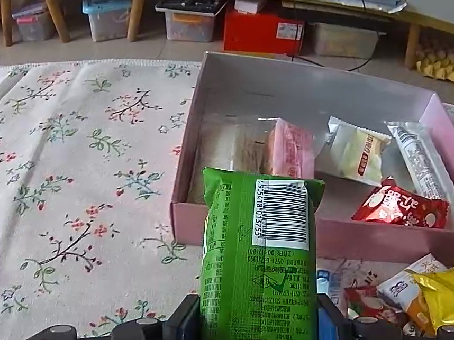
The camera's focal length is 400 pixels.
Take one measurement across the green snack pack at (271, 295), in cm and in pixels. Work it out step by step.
Real span ≈ 4.0 cm
Edges: (201, 289), (316, 300)
Apparent span = √((316 − 201)² + (300 − 289)²) = 116 px
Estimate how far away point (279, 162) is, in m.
0.299
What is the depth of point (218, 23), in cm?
109.6
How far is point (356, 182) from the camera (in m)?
0.339
